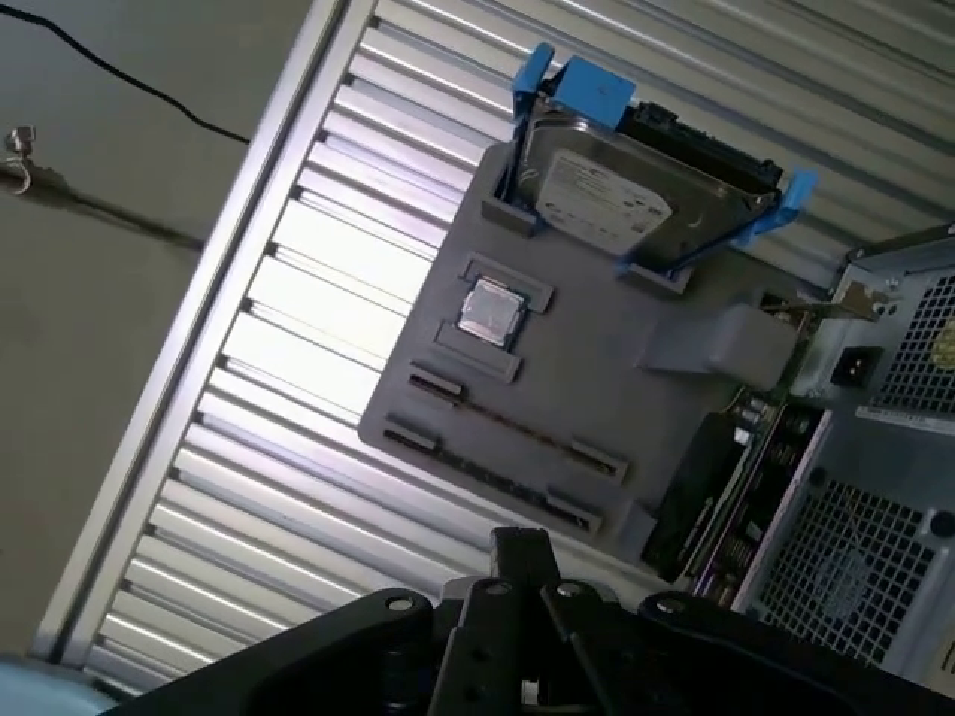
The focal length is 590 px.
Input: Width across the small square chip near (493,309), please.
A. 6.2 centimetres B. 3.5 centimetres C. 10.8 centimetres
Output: B
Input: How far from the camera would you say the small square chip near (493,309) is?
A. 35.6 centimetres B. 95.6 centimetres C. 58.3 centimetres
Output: A
